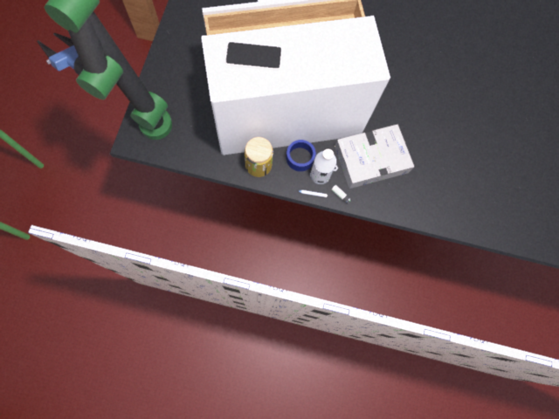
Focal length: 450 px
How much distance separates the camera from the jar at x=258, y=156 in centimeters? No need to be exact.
137 cm
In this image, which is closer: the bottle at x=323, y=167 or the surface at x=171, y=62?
the bottle at x=323, y=167
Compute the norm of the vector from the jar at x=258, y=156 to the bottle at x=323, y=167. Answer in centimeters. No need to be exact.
20 cm
